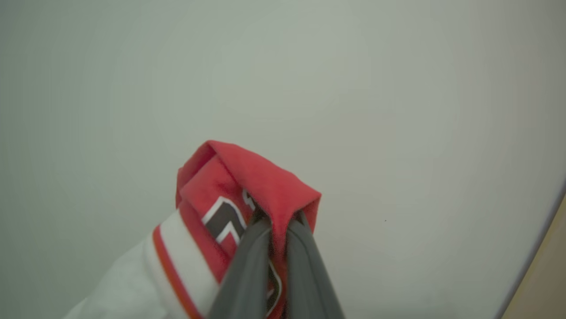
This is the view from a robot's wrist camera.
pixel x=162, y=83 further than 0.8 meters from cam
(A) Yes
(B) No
B
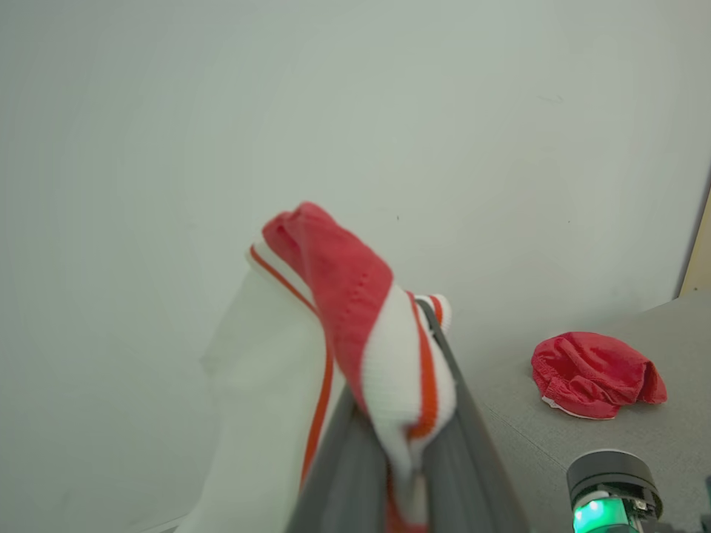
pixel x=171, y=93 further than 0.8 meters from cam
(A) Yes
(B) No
B
